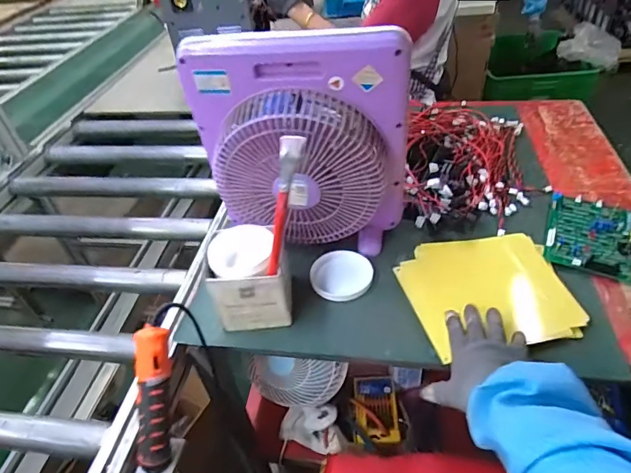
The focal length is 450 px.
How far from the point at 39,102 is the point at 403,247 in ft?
4.788

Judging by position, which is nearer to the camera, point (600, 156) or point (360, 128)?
point (360, 128)

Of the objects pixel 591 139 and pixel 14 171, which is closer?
pixel 591 139

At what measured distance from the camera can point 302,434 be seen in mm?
930

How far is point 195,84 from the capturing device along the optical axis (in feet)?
2.079

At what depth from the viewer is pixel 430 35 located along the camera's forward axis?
4.264 ft

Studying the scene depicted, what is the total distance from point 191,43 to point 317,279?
396 millimetres

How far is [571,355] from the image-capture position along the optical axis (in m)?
0.593

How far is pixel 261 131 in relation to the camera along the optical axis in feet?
1.977

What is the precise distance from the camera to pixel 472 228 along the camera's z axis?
2.552ft

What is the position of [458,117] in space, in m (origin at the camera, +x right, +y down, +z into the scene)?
(0.319, -0.264, 1.000)

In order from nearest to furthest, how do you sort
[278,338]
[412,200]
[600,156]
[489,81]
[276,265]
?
[276,265]
[278,338]
[412,200]
[600,156]
[489,81]

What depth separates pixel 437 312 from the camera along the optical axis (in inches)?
25.34

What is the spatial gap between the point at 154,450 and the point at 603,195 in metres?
0.847

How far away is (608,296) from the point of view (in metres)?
0.660

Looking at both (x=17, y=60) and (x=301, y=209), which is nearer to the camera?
(x=301, y=209)

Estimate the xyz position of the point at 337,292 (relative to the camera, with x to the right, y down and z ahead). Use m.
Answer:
(0.035, 0.088, 0.705)

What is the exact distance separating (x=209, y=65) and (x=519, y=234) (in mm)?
556

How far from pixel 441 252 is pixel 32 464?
0.875 metres

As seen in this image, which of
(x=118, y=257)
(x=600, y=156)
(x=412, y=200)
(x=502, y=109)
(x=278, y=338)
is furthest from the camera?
(x=118, y=257)

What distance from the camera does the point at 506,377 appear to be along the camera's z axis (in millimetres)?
425

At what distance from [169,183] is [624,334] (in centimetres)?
95.9

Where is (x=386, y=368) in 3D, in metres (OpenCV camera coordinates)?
(0.160, 0.296, 1.009)
